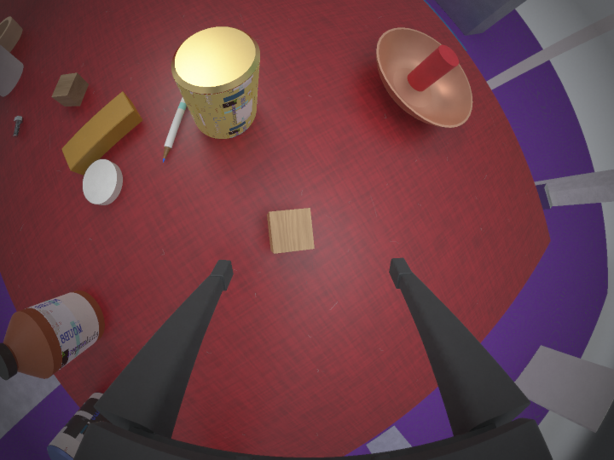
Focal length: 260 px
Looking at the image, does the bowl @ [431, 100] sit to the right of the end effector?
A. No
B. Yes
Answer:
B
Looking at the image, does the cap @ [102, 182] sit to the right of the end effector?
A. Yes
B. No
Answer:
B
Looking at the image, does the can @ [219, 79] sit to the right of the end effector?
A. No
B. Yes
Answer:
A
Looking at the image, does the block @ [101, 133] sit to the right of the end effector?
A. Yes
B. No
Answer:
B
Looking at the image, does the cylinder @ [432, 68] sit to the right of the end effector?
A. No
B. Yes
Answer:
B
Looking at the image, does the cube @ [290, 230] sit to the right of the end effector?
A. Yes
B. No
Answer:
B
